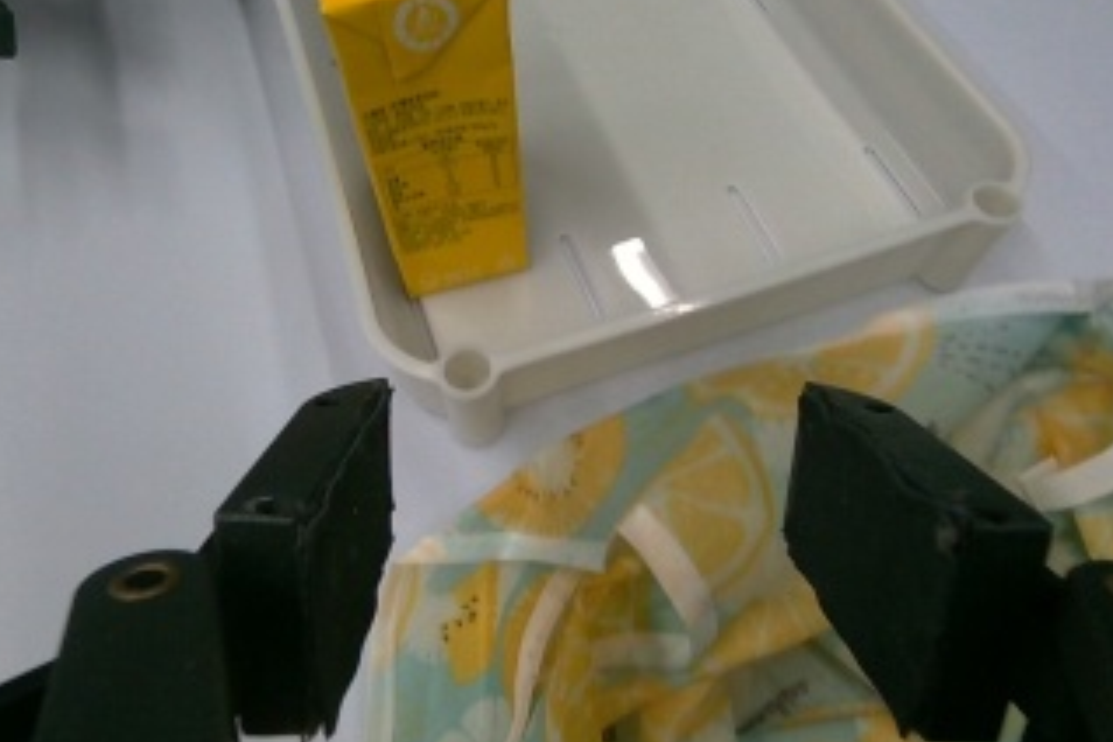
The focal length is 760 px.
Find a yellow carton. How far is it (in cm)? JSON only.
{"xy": [411, 8], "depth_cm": 16.3}
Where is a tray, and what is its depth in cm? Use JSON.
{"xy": [778, 166], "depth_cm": 26.5}
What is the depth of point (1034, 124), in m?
0.28
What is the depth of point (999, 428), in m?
0.18
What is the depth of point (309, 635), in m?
0.07
